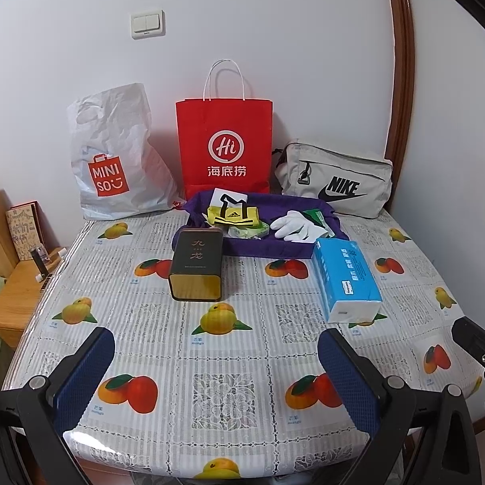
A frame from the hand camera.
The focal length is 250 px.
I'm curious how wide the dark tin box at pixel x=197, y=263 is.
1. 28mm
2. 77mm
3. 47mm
2. 77mm
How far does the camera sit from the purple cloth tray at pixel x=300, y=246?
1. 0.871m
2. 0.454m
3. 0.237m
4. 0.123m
2. 0.454m
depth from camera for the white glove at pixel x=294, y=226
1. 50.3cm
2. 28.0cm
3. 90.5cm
1. 50.3cm
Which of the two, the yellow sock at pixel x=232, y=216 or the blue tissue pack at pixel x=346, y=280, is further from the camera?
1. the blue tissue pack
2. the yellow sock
2. the yellow sock
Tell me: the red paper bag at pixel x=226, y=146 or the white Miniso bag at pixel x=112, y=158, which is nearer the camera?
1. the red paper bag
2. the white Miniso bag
2. the white Miniso bag
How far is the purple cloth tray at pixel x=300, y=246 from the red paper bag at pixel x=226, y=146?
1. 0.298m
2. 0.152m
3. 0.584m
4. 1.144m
1. 0.298m
